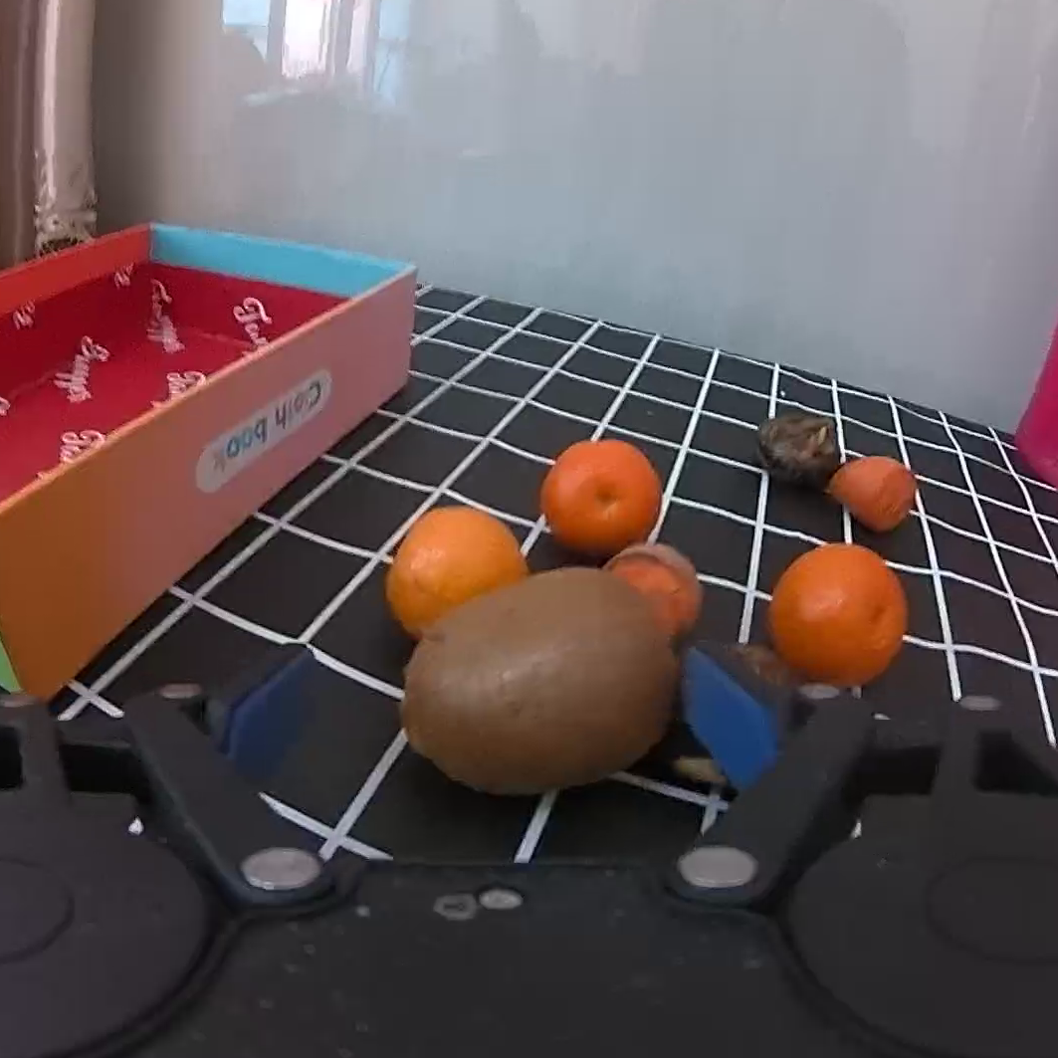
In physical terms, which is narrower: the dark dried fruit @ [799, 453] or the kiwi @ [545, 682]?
the dark dried fruit
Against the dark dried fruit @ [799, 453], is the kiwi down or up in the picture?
down
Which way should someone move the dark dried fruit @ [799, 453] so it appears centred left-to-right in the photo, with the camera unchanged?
left
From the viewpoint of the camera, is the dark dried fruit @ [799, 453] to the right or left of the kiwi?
right
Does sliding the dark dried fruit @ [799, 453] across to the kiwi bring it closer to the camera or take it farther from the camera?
closer
